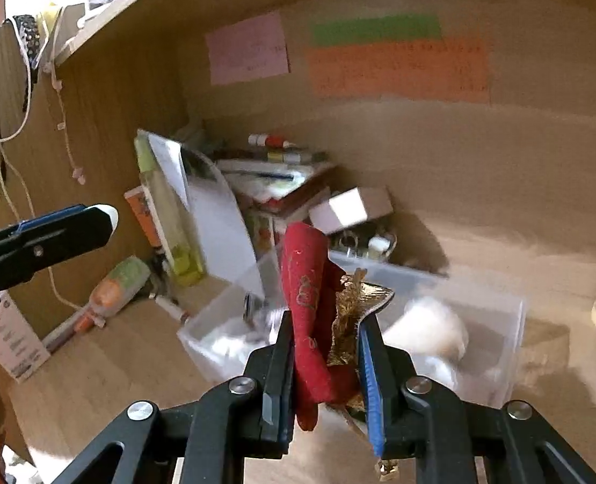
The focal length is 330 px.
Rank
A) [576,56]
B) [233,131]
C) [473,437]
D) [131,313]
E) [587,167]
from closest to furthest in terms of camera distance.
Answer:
[473,437], [576,56], [587,167], [131,313], [233,131]

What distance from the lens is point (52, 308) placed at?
38.6 cm

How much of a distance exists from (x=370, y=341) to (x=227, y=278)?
379 mm

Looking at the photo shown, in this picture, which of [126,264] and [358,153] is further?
[126,264]

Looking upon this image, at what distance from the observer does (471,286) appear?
10.01 inches

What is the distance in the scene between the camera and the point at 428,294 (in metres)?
0.287

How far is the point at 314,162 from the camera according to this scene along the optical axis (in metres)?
0.391

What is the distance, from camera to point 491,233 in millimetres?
335

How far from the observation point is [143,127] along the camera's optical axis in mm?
461

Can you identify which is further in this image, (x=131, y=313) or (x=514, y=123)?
(x=131, y=313)

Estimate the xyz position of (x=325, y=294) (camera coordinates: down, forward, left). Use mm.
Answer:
(19, 117, -10)

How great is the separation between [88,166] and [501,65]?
52.2cm

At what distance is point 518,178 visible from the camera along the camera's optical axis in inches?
11.26

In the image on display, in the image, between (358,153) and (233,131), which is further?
(233,131)

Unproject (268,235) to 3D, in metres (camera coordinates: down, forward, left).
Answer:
(-0.007, 0.386, 0.035)

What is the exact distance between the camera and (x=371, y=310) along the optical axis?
0.114m

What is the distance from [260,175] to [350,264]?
0.145m

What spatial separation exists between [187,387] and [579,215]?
453 mm

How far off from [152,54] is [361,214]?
41.9cm

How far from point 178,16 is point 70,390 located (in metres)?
0.455

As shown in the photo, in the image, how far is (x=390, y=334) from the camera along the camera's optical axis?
25.8 centimetres

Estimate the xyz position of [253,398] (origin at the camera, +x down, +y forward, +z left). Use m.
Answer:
(0.038, 0.075, 0.012)

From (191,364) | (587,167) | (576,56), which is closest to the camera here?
(576,56)
